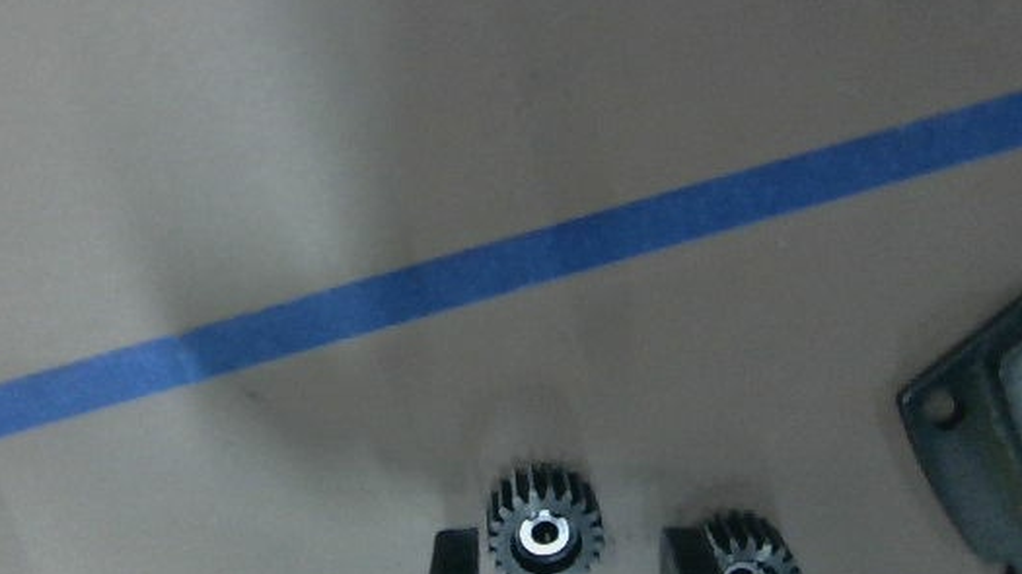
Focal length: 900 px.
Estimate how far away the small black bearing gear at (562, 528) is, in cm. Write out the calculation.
True size ≈ 2.1 cm
Edges: (489, 528), (602, 528)
Size in pixels = 602 - 489 = 113 px
Depth = focal length · true size / size in pixels = 900 · 2.1 / 113 = 16.7 cm
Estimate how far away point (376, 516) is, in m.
0.17
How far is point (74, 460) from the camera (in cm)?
16.9
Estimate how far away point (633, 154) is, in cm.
15.9
